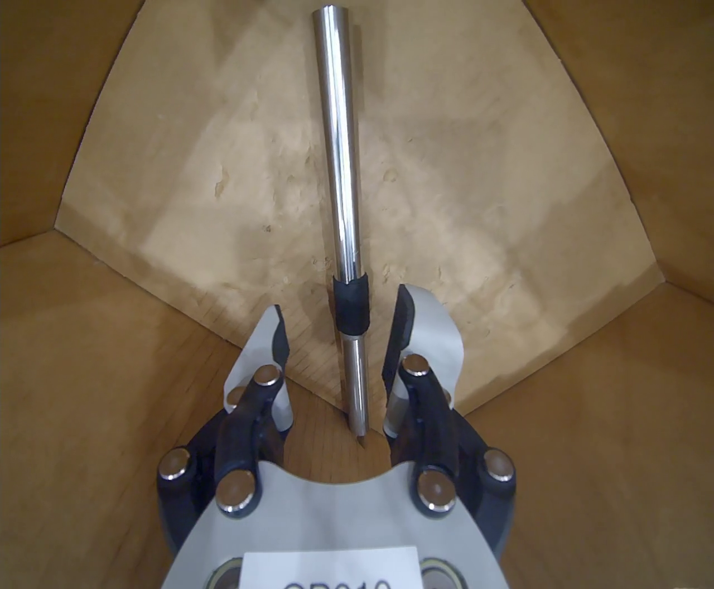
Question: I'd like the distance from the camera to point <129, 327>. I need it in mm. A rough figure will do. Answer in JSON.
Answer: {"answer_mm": 141}

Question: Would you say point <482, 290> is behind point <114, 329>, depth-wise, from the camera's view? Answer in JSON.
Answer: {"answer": true}

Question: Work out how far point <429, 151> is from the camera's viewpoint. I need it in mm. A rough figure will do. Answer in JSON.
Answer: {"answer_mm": 126}

